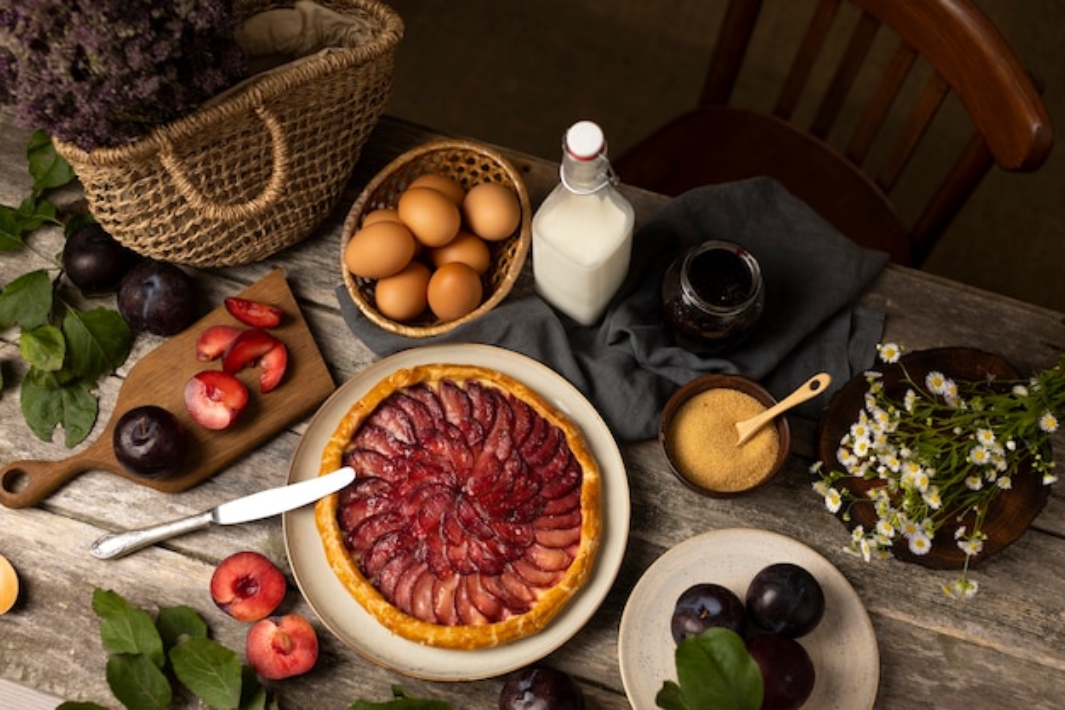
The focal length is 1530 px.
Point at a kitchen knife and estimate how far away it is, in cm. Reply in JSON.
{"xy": [227, 515], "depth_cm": 124.8}
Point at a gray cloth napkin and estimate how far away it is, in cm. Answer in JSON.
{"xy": [633, 317], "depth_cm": 130.6}
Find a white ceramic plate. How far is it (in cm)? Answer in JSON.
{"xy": [398, 646], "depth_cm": 122.6}
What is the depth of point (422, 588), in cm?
123.2
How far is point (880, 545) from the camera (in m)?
1.247
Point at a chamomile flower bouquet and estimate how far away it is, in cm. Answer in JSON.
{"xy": [939, 458], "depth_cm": 123.0}
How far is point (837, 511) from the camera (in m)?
1.273
